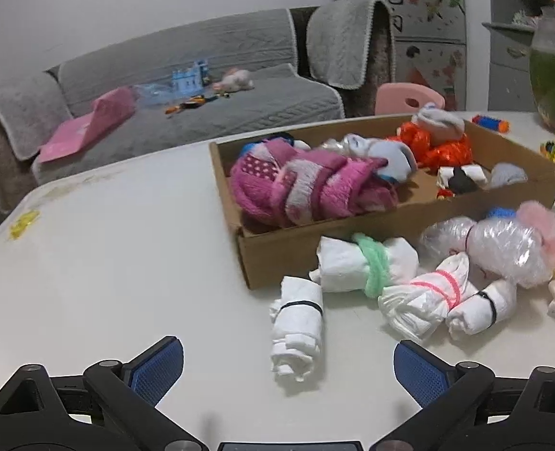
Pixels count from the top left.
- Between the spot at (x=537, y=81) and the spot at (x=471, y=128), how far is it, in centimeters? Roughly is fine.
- About 32 centimeters, straight-line.
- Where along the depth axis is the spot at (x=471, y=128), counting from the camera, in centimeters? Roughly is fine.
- 40 centimeters or so.
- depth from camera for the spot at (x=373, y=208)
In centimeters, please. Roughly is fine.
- Looks like 23 centimeters.
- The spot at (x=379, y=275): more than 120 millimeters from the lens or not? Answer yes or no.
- yes
